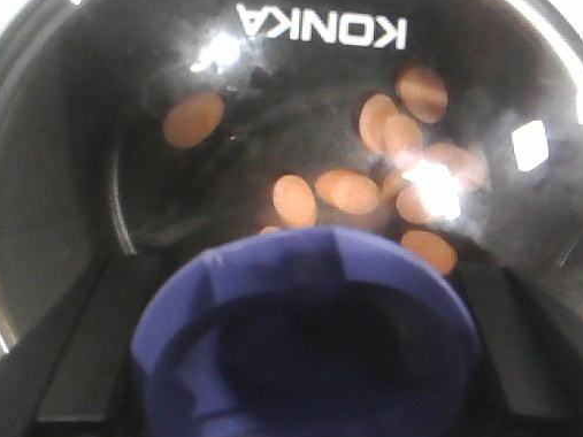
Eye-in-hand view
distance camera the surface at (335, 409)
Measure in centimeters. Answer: The surface at (335, 409) has a depth from the camera of 9.1 centimeters.
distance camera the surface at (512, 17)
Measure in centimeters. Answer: The surface at (512, 17) has a depth from the camera of 13.5 centimeters.
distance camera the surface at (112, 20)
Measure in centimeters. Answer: The surface at (112, 20) has a depth from the camera of 15.3 centimeters.
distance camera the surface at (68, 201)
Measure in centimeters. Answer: The surface at (68, 201) has a depth from the camera of 19.0 centimeters.
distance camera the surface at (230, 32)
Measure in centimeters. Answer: The surface at (230, 32) has a depth from the camera of 19.1 centimeters.
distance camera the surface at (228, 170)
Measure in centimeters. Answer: The surface at (228, 170) has a depth from the camera of 23.1 centimeters.
